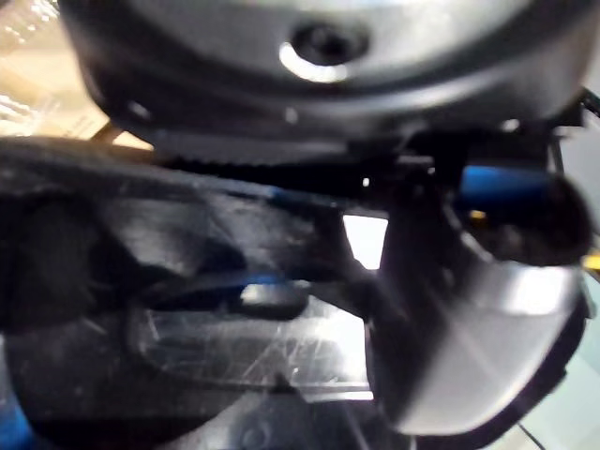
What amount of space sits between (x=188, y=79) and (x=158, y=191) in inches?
1.61

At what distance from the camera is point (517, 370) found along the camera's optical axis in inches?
2.33

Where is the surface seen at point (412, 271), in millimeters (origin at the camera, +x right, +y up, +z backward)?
(23, -7, -63)

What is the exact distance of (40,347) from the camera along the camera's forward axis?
0.258 ft

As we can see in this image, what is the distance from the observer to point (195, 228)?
0.279ft

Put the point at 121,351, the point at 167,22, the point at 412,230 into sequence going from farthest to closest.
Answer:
the point at 121,351 → the point at 412,230 → the point at 167,22

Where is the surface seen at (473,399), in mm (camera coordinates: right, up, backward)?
(38, -38, -67)

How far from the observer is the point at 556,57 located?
0.041 metres

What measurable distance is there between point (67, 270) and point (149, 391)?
0.045m

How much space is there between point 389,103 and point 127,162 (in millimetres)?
66

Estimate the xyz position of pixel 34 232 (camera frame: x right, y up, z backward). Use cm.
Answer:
(-7.6, 0.2, -7.6)

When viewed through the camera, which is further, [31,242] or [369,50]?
[31,242]

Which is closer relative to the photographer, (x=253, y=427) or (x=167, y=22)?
(x=167, y=22)

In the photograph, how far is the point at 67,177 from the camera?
7.3 centimetres

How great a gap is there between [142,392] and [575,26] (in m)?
0.130

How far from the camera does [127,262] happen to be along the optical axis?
8.6 centimetres

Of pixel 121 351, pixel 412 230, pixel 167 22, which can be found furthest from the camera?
pixel 121 351

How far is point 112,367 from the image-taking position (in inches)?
3.39

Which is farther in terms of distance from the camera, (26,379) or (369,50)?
(26,379)

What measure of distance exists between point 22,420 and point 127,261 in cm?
5.2

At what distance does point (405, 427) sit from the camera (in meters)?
0.074

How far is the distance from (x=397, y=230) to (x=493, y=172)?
0.077ft

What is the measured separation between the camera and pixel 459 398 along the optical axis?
0.220 feet
